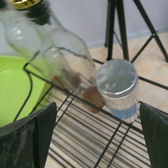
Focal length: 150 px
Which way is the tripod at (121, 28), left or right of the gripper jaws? Right
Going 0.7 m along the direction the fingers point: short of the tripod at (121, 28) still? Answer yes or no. No
